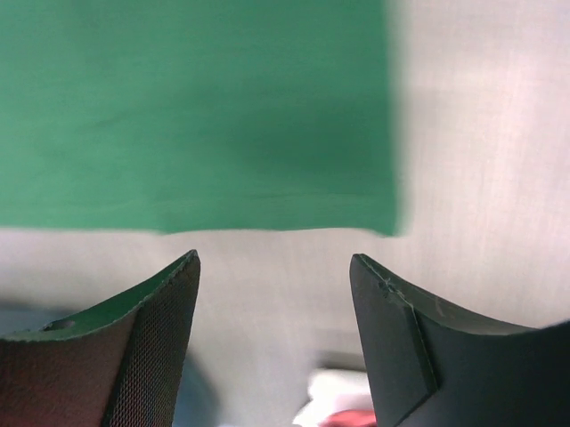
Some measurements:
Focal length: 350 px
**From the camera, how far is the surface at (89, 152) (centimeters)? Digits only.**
21.5

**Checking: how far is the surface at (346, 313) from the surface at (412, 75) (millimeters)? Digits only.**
162

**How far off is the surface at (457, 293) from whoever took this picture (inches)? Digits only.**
8.1

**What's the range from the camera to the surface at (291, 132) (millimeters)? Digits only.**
173

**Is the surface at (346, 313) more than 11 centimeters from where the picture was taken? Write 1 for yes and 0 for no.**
1

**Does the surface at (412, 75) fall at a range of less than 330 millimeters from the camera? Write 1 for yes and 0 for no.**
1

